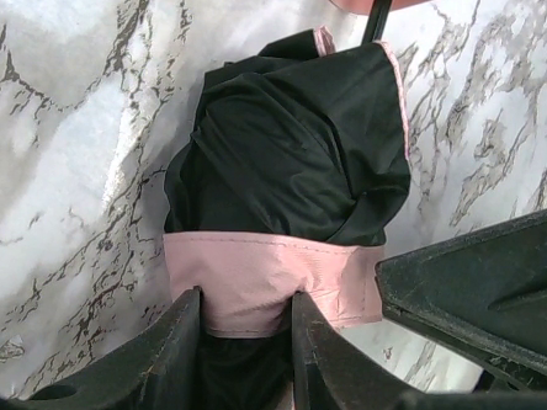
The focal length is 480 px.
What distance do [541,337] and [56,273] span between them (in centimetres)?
14.9

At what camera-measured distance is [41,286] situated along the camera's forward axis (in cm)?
14.1

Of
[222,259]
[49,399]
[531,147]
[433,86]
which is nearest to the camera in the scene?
[49,399]

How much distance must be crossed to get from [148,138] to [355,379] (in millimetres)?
108

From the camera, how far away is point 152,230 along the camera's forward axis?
0.529ft

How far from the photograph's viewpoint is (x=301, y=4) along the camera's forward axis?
18.7cm

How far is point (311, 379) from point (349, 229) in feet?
0.237

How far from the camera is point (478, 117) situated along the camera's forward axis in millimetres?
273

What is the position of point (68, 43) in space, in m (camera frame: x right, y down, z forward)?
(-0.058, -0.045, 0.138)

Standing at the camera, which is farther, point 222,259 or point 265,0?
point 265,0

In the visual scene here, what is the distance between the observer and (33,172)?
137 millimetres

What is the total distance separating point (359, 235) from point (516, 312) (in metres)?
0.053

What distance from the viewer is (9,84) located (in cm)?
13.0

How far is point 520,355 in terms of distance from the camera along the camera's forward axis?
143mm

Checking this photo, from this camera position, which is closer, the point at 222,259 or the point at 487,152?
the point at 222,259

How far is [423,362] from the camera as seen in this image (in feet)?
0.902

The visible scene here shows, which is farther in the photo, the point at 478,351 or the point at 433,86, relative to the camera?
the point at 433,86

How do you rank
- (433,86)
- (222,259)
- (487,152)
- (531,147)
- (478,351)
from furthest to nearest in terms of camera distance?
(531,147), (487,152), (433,86), (478,351), (222,259)

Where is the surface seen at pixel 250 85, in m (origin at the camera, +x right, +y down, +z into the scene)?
(-0.007, -0.035, 0.144)

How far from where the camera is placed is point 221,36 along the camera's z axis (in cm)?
16.8

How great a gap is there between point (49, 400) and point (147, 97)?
10.8 centimetres

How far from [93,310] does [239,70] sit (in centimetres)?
9.0

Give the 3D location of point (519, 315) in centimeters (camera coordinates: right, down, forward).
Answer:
(7.5, 3.4, 14.5)
